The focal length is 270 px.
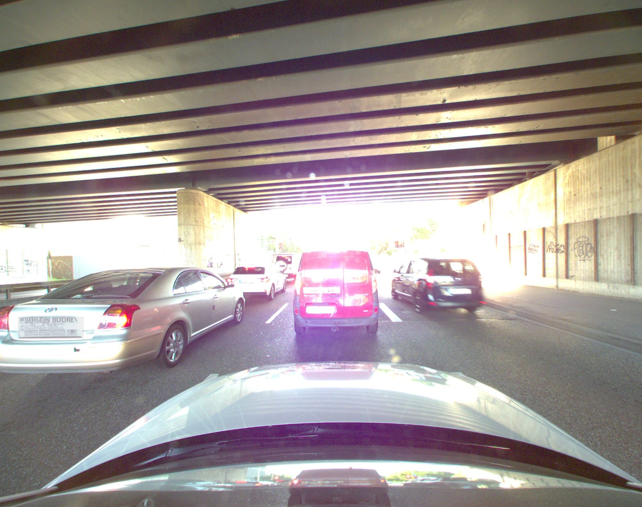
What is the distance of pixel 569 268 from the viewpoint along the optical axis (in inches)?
365

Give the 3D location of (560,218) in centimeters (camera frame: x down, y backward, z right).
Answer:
(-132, -969, 907)

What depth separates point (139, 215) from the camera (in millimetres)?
21352

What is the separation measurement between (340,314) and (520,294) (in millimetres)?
7688

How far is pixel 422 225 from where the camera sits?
222 feet

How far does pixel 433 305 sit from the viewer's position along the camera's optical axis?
652 cm

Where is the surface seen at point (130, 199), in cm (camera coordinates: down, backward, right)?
(-318, -1664, -1142)

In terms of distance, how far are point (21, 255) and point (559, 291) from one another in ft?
118

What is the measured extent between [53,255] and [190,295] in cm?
3451

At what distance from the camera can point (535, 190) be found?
10891mm

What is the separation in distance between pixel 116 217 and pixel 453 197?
990 inches

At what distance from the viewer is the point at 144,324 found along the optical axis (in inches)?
135

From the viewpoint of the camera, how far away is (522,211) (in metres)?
11.7

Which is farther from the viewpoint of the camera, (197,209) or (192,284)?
(197,209)

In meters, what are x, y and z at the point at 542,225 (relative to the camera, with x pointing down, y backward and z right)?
(-1.13, -10.50, 9.06)

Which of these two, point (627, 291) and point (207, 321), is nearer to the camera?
point (207, 321)

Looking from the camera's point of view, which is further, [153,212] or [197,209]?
[153,212]

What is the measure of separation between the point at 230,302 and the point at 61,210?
67.5ft

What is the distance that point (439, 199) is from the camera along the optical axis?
58.4ft

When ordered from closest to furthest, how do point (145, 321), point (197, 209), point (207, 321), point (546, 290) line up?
point (145, 321) → point (207, 321) → point (546, 290) → point (197, 209)

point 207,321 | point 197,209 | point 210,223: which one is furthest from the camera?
point 210,223

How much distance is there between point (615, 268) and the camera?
25.2 feet

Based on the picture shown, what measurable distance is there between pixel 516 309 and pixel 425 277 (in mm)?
2662
